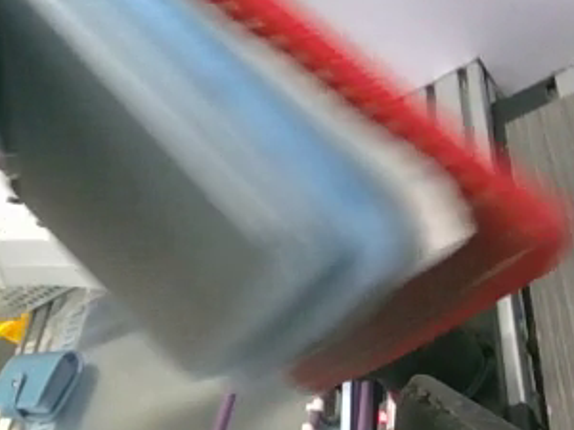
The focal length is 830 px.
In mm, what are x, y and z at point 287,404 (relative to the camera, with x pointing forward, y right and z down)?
(605, 0, 140)

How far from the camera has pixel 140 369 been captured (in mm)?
755

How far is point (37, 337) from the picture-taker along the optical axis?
3.046 ft

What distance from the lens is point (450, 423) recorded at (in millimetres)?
119

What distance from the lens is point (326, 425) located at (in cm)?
56.5

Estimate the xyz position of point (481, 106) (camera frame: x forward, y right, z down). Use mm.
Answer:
(695, 153, -86)

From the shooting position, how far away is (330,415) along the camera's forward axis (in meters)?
0.57

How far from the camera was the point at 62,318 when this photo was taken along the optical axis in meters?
0.92

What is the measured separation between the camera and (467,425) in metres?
0.11

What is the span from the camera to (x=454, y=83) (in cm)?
73.2

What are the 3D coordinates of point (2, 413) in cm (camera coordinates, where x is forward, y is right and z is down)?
(82.4, -29.6, 20.7)

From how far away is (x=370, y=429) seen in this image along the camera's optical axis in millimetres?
536
